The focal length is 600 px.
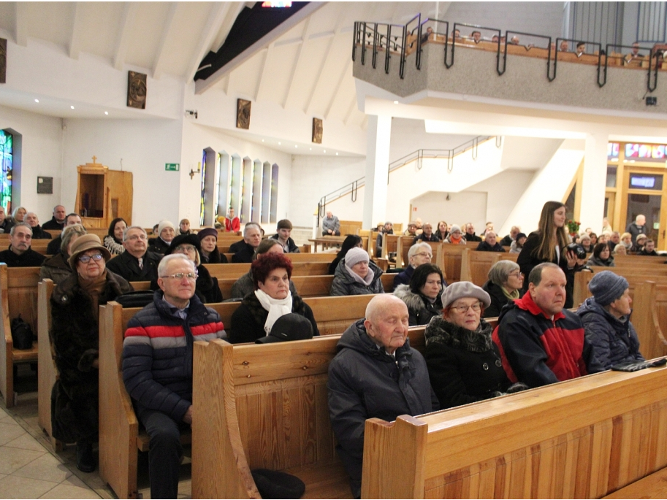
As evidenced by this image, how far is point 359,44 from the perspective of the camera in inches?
505

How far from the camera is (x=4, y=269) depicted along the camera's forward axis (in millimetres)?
3984

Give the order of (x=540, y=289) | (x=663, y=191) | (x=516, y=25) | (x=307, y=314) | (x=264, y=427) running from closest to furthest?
(x=264, y=427) → (x=540, y=289) → (x=307, y=314) → (x=663, y=191) → (x=516, y=25)

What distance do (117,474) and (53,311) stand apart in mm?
917

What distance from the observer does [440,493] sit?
4.58 ft

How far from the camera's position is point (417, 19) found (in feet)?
37.8

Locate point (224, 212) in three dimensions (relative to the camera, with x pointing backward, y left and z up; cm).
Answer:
(-1875, 341, 119)

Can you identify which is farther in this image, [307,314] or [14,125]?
[14,125]

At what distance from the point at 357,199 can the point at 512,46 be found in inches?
413

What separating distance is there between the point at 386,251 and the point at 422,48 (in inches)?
152

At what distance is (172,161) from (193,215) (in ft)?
5.10

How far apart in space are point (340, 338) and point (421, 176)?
1671cm

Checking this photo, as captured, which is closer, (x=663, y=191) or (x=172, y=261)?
(x=172, y=261)

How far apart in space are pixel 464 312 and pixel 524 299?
13.0 inches

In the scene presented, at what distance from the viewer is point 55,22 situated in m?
11.9

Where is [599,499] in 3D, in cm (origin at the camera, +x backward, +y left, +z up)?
(-190, -86, -80)

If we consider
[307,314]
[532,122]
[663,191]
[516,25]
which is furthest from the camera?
[516,25]

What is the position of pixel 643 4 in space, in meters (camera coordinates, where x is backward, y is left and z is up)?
(-16.64, -8.74, 6.91)

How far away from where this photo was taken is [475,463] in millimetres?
1475

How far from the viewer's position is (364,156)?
76.8 ft

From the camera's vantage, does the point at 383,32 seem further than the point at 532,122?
Yes

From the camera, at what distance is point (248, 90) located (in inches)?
687

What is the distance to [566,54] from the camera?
461 inches
